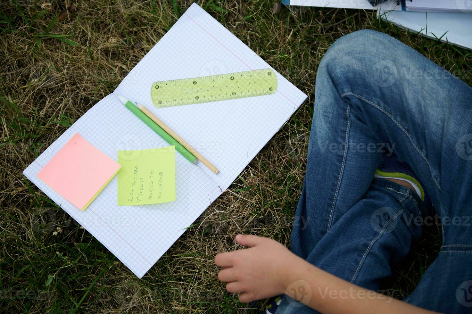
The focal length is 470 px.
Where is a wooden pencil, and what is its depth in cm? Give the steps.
Location: (177, 138)
Edges: (136, 103), (219, 171)
Size in the image = √((219 − 136)² + (171 − 103)²) = 107 px
Actual size ≈ 14.3 cm
Depth = focal length × actual size / size in the image = 470 × 14.3 / 107 = 62.8 cm
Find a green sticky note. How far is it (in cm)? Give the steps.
Location: (146, 176)
Edges: (118, 198), (174, 155)
Size in the image = √((174 − 118)² + (198 − 155)²) = 71 px
Actual size ≈ 9.4 cm
Depth = focal length × actual size / size in the image = 470 × 9.4 / 71 = 62.2 cm
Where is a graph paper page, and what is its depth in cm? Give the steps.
Location: (190, 121)
Edges: (98, 240), (245, 46)
Size in the image = √((245 − 98)² + (240 − 46)²) = 243 px
Actual size ≈ 32.9 cm
Depth = focal length × actual size / size in the image = 470 × 32.9 / 243 = 63.6 cm
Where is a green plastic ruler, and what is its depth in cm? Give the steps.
Location: (214, 88)
Edges: (150, 95), (276, 80)
Size in the image = √((276 − 150)² + (95 − 80)²) = 127 px
Actual size ≈ 17.4 cm
Depth = focal length × actual size / size in the image = 470 × 17.4 / 127 = 64.4 cm
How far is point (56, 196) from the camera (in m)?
0.623
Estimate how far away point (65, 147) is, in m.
0.628
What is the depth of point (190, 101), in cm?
64.2
